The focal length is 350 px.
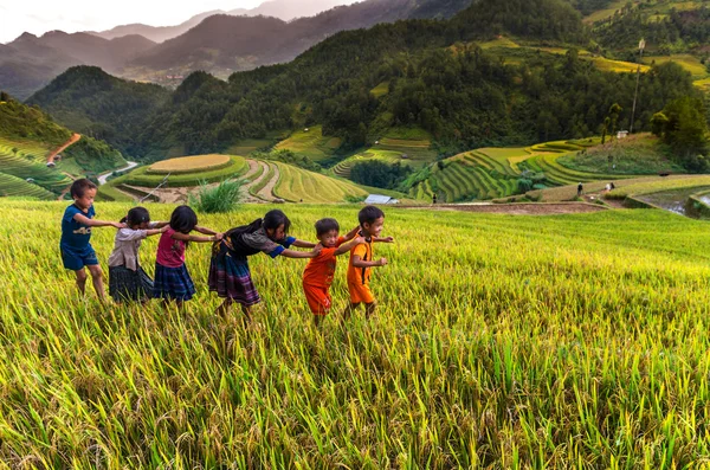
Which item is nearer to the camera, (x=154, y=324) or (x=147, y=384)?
(x=147, y=384)

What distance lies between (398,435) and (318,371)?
2.62 ft

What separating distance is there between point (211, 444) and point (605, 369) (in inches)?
86.1

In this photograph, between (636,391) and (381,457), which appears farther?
(636,391)

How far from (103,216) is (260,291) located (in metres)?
7.93

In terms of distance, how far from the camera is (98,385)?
2.03 m

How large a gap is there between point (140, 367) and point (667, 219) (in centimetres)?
2003

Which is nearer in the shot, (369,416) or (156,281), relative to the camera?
(369,416)

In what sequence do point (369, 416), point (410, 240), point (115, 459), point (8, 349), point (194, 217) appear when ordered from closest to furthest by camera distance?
1. point (115, 459)
2. point (369, 416)
3. point (8, 349)
4. point (194, 217)
5. point (410, 240)

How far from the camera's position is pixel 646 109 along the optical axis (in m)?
78.4

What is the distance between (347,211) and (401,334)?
1147 cm

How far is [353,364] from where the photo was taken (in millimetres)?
2264

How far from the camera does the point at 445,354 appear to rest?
2.33 m

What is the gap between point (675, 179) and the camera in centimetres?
2655

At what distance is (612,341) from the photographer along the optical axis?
97.9 inches

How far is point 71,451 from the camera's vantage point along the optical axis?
1.61m

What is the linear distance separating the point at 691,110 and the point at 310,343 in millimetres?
52490

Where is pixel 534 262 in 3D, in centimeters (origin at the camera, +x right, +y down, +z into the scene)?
(285, 43, 550)

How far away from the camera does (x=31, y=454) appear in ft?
5.03

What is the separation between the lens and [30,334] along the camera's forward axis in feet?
8.50

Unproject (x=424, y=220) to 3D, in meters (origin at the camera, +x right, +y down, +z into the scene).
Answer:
(2.37, -0.49, 11.84)

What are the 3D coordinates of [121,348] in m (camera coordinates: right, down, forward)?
(-1.57, 0.76, 2.32)

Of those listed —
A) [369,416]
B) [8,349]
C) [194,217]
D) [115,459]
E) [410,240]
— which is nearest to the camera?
[115,459]
